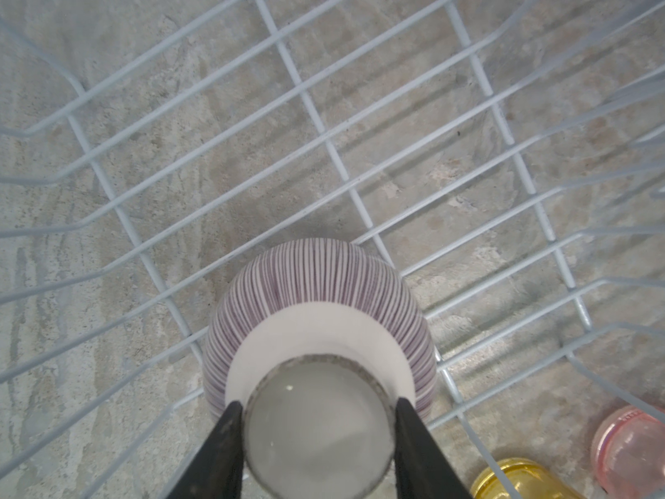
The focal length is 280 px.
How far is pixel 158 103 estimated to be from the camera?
159 mm

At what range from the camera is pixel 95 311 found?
16.1 centimetres

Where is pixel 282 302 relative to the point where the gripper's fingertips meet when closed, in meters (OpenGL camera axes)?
(-0.012, 0.035, -0.008)

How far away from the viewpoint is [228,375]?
0.096 meters

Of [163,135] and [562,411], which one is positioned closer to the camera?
[163,135]

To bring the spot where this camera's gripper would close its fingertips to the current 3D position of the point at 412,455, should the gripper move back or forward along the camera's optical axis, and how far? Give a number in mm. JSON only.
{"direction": "back", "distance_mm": 20}

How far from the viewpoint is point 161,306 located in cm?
16.4

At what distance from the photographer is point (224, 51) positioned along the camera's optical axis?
0.160 m

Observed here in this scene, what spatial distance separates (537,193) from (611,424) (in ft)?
0.467

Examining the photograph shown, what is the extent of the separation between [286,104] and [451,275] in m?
0.137

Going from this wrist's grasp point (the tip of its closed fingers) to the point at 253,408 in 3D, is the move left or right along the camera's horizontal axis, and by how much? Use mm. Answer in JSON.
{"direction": "left", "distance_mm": 17}

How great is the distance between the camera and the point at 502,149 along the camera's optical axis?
17.2 cm

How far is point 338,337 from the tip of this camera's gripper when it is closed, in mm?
27

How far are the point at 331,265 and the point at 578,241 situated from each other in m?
0.164

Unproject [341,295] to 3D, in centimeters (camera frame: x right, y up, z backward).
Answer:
(0.3, -1.6, -10.4)

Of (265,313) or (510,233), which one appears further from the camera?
(510,233)

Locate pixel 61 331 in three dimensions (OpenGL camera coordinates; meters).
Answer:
(-0.168, -0.047, -0.161)

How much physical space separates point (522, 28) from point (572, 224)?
0.363 ft

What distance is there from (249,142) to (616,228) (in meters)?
0.225

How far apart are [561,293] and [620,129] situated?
0.312ft

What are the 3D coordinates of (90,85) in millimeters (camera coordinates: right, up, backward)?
(-141, 89, -156)

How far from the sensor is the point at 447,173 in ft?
0.561

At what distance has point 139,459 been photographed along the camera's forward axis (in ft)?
0.549

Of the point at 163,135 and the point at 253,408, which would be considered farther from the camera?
the point at 163,135

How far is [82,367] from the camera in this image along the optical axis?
0.162 metres
